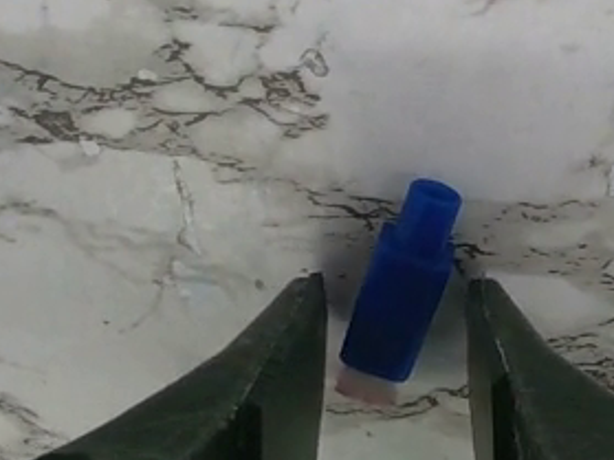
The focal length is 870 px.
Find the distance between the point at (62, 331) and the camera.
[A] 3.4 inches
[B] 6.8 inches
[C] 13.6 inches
[B] 6.8 inches

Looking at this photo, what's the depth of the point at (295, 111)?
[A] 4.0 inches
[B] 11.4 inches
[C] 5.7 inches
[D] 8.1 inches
[C] 5.7 inches

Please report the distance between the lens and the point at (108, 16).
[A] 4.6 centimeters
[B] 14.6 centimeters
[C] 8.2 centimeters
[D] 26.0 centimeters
[B] 14.6 centimeters

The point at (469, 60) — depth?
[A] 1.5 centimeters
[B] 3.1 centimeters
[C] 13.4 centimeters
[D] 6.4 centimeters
[C] 13.4 centimeters

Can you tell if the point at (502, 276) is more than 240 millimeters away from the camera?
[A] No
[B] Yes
[A] No

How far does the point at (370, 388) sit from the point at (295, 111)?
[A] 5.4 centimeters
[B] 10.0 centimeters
[A] 5.4 centimeters

